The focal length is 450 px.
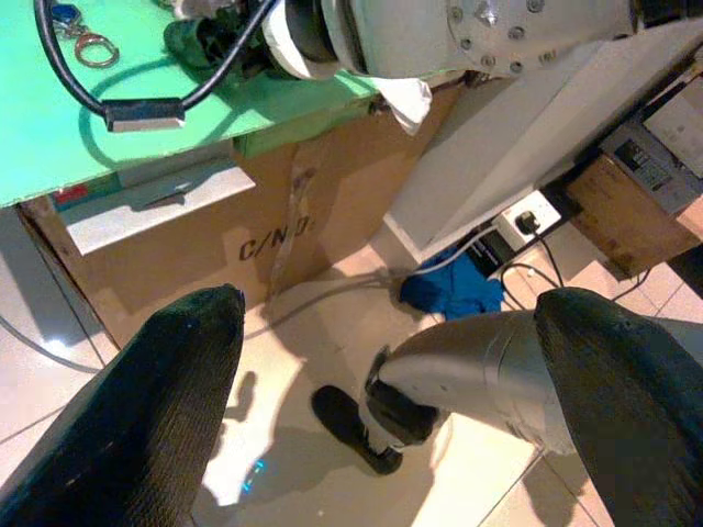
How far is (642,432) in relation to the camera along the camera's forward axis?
0.218ft

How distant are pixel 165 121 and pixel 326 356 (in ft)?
2.222

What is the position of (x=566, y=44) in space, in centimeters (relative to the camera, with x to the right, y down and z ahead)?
(7.8, -8.2, 16.1)

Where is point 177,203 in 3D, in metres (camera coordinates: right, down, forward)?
(-0.116, -0.040, 0.286)

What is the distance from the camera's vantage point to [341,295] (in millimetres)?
879

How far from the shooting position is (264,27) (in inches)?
8.38

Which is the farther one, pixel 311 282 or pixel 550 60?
pixel 311 282

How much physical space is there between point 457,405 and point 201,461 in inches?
13.07

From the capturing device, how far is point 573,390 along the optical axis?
0.087m

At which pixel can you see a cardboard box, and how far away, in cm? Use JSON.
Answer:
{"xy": [264, 237], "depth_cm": 58.3}

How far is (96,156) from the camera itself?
0.739ft

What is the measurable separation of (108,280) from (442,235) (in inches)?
24.20

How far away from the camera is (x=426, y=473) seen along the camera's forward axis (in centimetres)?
80.0

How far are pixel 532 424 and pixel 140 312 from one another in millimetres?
459

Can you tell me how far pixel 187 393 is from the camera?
7.0cm

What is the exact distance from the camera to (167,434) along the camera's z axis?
6.5 centimetres

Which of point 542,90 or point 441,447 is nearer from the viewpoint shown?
point 542,90
